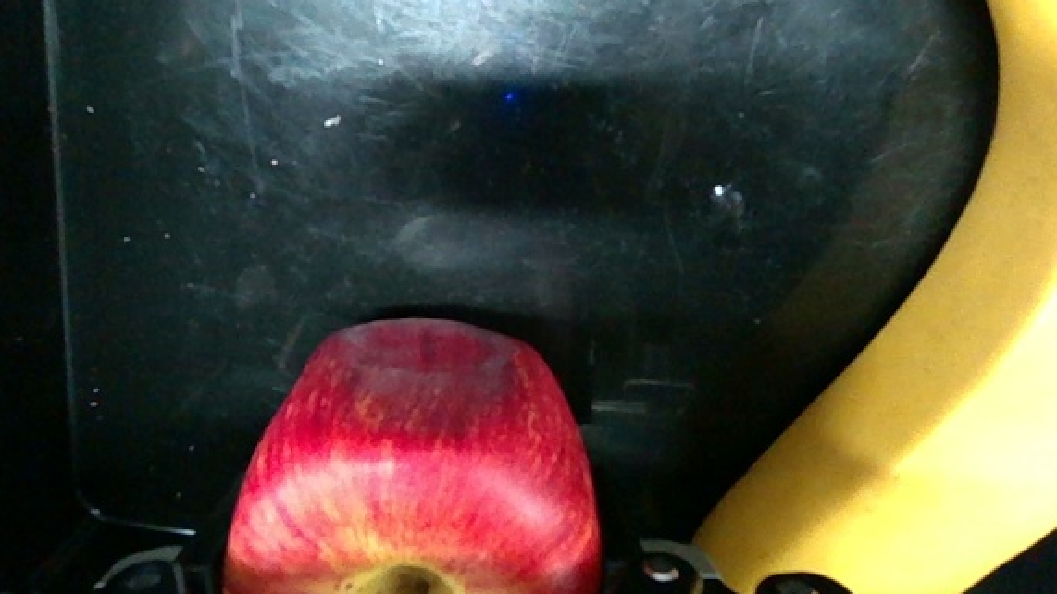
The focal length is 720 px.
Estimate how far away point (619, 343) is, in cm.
16.6
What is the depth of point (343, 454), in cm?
11.5
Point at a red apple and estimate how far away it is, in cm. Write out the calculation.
Position in the image: (417, 507)
Edges: (241, 491), (591, 491)
Apparent span = 591 - 241 = 350 px
True span ~ 5.9 cm
Distance = focal length * true span / apparent span = 720 * 5.9 / 350 = 12.1 cm
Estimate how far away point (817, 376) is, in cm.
16.4
